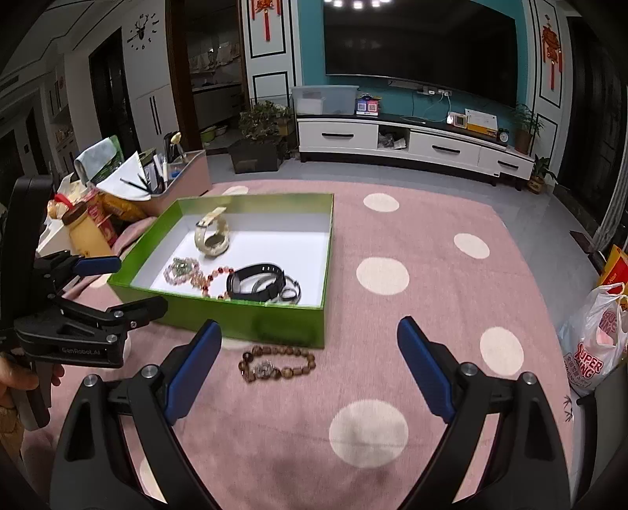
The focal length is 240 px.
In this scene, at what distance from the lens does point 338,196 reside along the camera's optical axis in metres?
0.48

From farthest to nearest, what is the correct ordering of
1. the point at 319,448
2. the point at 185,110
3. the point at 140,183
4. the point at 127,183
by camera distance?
the point at 185,110 → the point at 140,183 → the point at 127,183 → the point at 319,448

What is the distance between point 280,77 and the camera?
1636 mm

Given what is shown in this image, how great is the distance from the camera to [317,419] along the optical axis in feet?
0.60

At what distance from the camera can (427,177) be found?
159.7 cm

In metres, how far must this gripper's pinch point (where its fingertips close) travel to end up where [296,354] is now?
0.12

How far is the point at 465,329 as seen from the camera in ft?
0.78

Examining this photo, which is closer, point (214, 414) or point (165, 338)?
point (214, 414)

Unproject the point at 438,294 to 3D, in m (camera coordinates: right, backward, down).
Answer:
(0.168, -0.282, 0.052)

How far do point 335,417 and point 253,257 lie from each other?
9.73 inches

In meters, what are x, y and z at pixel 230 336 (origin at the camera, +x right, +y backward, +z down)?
(-0.088, -0.247, 0.090)

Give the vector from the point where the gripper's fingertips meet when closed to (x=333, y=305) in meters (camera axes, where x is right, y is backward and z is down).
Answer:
(0.026, -0.154, 0.024)

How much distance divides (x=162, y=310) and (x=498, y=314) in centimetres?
37.8

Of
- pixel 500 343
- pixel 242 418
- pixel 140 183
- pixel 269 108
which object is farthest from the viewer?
pixel 269 108

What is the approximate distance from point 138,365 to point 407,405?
305 mm

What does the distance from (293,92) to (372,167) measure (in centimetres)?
83.6

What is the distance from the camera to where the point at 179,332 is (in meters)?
0.26

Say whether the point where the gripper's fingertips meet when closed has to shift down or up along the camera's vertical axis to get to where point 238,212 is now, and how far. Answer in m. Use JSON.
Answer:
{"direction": "up", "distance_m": 0.106}

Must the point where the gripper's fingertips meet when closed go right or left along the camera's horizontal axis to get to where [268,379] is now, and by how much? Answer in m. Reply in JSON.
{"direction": "left", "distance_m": 0.043}

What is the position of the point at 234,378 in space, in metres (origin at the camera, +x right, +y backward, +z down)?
(-0.078, -0.217, 0.127)

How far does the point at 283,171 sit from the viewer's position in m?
1.75

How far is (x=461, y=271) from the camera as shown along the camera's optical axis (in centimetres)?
30.9

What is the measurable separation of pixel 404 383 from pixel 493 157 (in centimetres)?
200.4

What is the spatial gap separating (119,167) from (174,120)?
226.8cm

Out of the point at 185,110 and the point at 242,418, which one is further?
the point at 185,110

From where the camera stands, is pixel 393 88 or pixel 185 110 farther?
pixel 185 110

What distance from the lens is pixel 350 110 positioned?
153.1cm
